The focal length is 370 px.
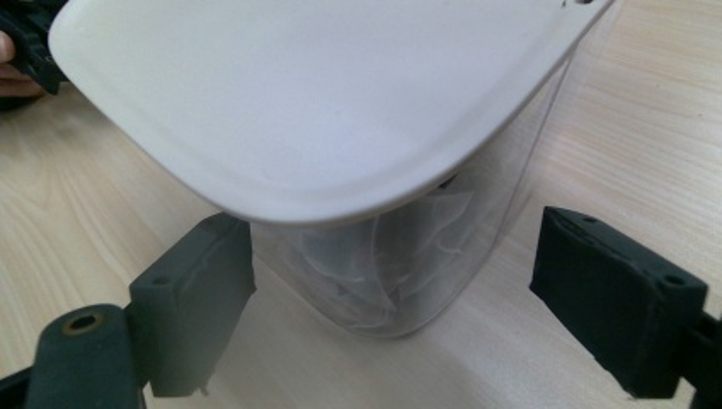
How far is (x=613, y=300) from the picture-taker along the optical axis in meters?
0.07

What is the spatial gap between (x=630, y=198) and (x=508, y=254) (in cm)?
7.6

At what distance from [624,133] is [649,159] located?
0.02 m

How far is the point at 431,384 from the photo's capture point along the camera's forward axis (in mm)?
149

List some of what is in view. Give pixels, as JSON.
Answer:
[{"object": "clear wall", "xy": [409, 282]}]

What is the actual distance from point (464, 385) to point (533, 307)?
0.05 meters

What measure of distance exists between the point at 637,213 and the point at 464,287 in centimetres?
9.9

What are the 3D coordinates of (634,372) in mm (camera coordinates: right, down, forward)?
(51, 31, 69)

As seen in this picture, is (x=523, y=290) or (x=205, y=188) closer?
(x=205, y=188)

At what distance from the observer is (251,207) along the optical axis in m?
0.07

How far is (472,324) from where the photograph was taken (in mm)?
162

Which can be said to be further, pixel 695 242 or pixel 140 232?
pixel 140 232

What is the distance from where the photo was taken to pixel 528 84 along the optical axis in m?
0.07

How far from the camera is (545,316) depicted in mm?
161

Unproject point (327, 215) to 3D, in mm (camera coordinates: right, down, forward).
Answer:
(-6, 2, 69)

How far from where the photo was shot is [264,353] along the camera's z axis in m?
0.16

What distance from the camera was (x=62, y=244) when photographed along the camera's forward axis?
21.2 cm

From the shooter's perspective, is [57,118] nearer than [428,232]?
No
